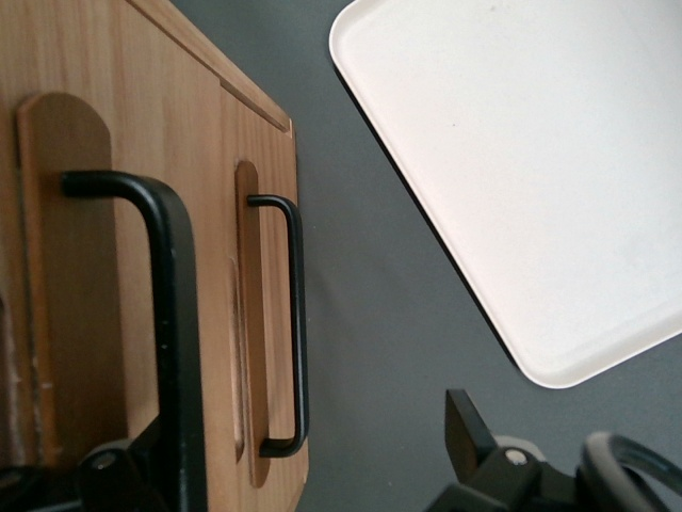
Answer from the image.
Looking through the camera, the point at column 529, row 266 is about 0.357 m away.
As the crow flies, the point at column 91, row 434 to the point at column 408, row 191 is 0.304 m.
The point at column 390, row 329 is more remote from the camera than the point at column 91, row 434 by 0.262 m.
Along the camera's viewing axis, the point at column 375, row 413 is 0.390 m out.
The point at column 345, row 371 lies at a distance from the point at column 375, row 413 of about 0.049 m.
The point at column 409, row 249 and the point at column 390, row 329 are 0.076 m apart.
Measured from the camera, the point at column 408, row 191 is 0.370 m away.
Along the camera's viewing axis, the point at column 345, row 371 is 0.390 m out.
